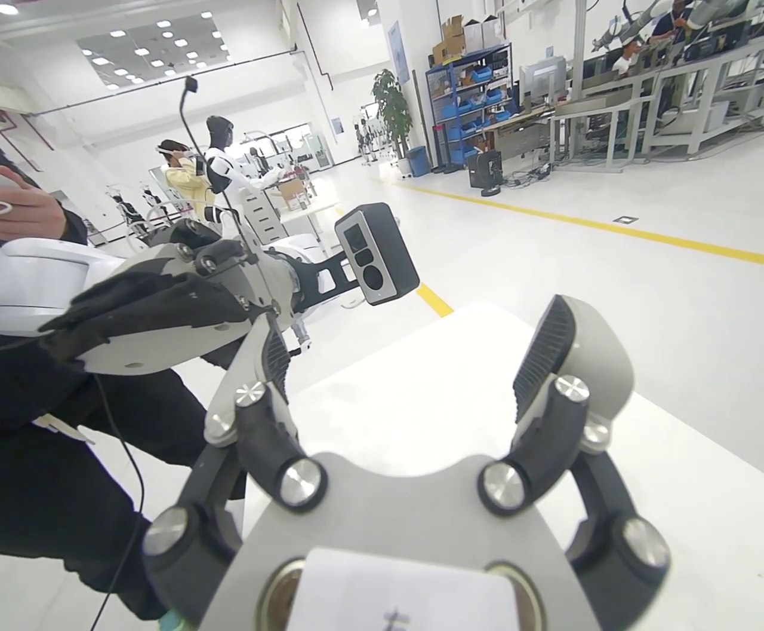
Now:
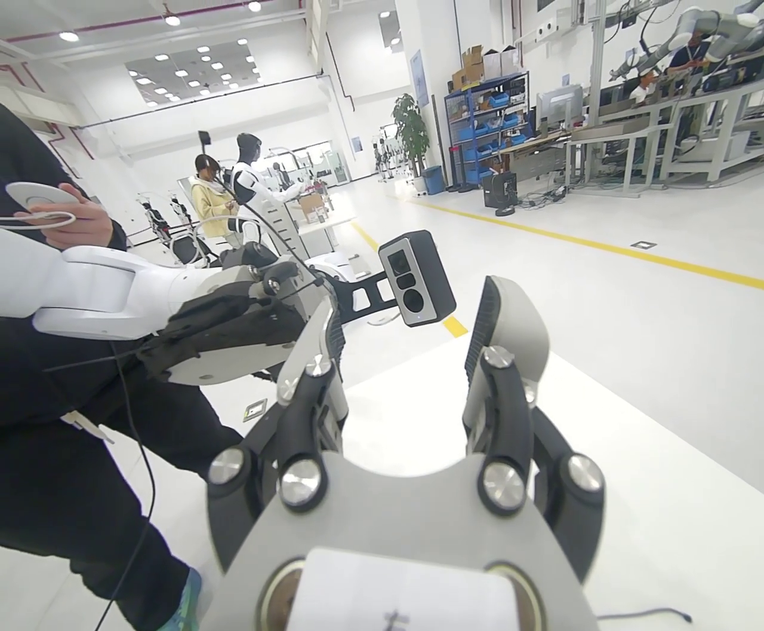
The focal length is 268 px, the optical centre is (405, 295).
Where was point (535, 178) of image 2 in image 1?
[520, 156]
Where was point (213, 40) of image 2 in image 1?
[174, 14]
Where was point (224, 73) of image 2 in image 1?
[189, 51]
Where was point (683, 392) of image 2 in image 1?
[662, 360]
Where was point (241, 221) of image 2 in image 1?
[218, 210]
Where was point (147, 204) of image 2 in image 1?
[118, 197]
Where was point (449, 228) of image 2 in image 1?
[435, 210]
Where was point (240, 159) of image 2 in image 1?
[211, 144]
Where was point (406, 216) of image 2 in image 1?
[391, 199]
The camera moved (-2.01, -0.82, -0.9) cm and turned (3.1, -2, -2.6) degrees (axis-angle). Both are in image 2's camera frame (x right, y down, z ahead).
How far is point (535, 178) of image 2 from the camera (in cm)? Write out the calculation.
In image 1: (520, 156)
Lens distortion: small
With the camera's turn undone = (520, 156) rotated by (-3.1, 2, 2.6) degrees = (534, 177)
Shift in x = 534 − 535 = -1 px, too small to triangulate
Estimated depth ≈ 393.7 cm
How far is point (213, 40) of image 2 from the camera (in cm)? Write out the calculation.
In image 1: (174, 14)
Lens distortion: small
With the camera's turn undone = (174, 14) rotated by (-3.1, 2, 2.6) degrees = (213, 41)
Shift in y = 41 − 40 = 1 px, too small to triangulate
Estimated depth ≈ 526.1 cm
